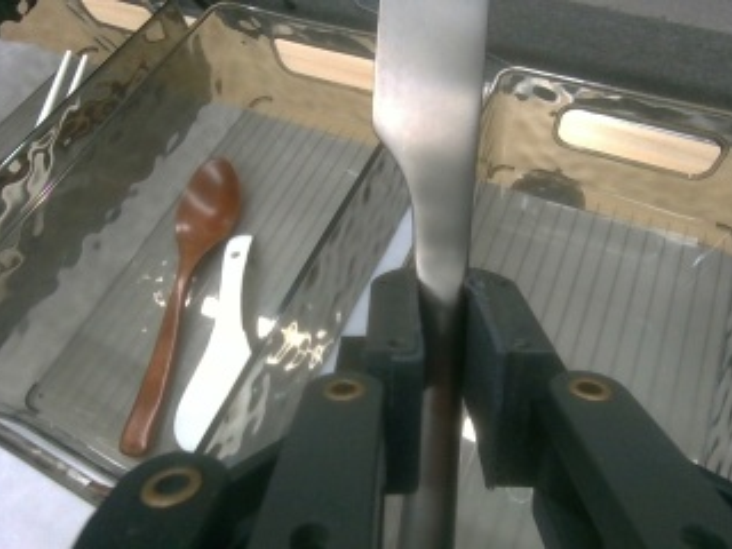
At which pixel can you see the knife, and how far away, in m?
[431, 113], 0.079 m

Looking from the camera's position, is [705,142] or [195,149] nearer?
[705,142]

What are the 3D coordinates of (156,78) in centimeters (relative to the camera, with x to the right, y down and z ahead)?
(-12.2, -11.5, 29.8)

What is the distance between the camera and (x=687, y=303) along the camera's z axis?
258mm

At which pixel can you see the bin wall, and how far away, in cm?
(639, 101), 23.6 cm

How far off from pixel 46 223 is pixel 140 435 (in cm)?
12.0

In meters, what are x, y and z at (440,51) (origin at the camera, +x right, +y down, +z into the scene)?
(0.012, -0.035, 0.076)

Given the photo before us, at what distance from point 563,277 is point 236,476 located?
0.25 metres

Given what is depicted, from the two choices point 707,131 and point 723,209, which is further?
point 723,209

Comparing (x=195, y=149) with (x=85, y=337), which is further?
(x=195, y=149)

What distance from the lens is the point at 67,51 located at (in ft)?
1.37

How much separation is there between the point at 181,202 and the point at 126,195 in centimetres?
3.1

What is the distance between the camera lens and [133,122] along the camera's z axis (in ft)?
0.96

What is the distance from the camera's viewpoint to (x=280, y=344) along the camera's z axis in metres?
0.21

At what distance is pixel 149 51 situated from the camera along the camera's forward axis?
0.33 meters

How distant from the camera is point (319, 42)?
302 millimetres

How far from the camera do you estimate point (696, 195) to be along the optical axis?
0.856 ft

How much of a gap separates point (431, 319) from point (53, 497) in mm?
270

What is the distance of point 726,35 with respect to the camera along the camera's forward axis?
1.19m
